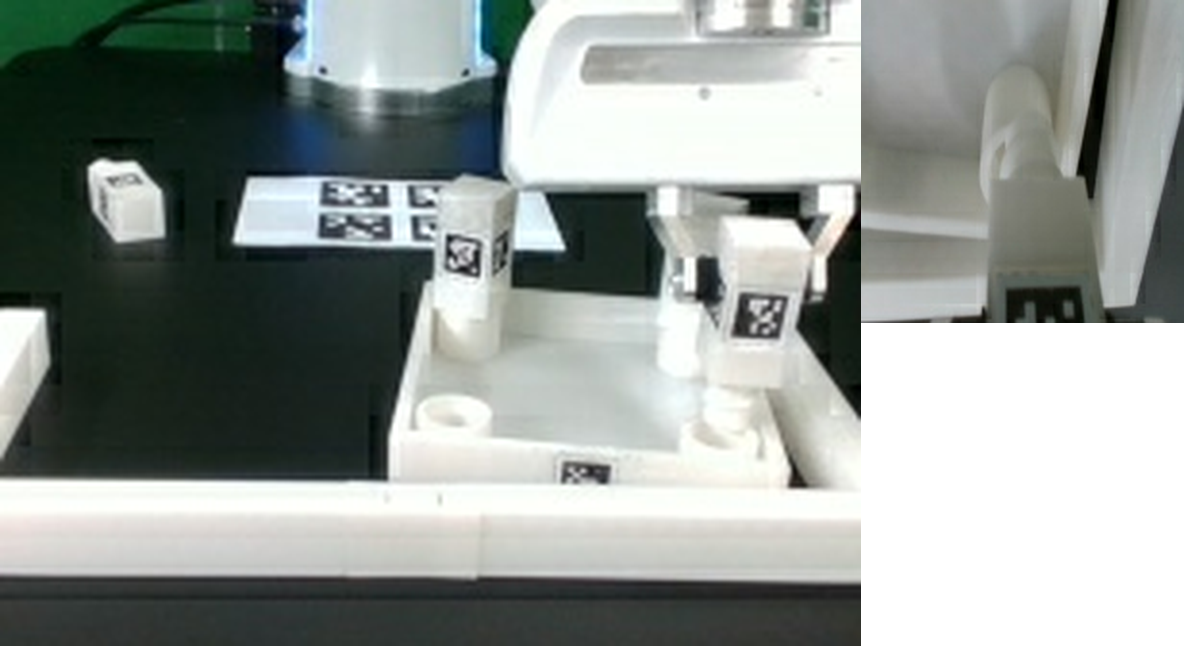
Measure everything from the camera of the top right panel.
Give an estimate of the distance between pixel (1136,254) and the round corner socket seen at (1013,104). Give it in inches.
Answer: 3.1 in
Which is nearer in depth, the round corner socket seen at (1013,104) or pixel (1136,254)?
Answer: the round corner socket seen at (1013,104)
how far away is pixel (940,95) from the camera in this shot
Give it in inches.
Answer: 5.8 in
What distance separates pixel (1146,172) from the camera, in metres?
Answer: 0.134 m
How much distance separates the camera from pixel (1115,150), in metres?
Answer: 0.139 m
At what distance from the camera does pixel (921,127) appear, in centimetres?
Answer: 15.4 cm
